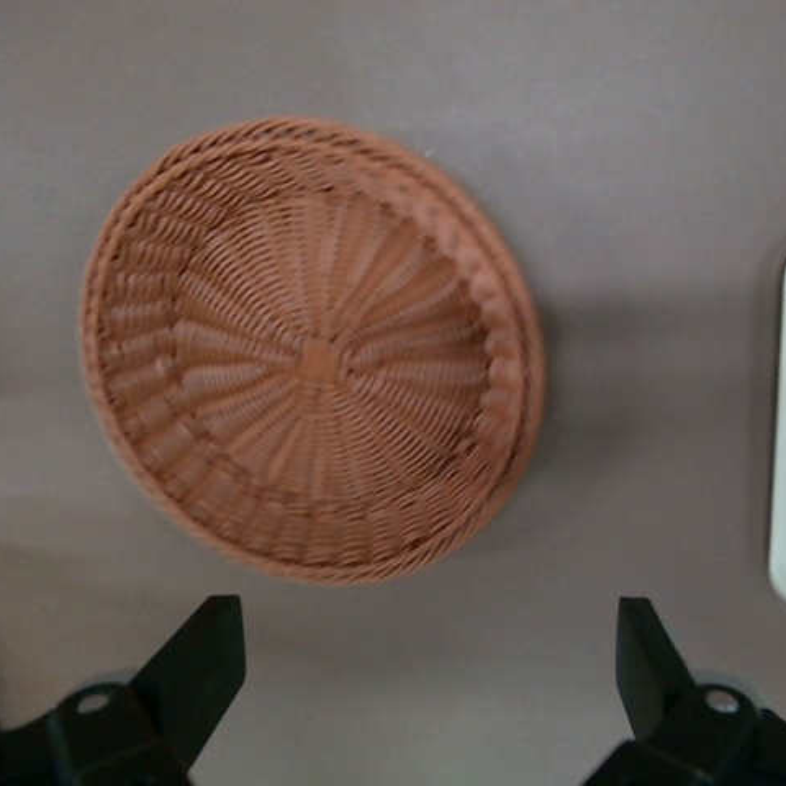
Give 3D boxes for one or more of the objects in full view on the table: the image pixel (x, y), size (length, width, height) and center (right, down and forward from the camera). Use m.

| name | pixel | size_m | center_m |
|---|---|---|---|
| brown wicker basket | [313, 351] | [0.281, 0.280, 0.060] | [-0.047, -0.018, 0.423] |

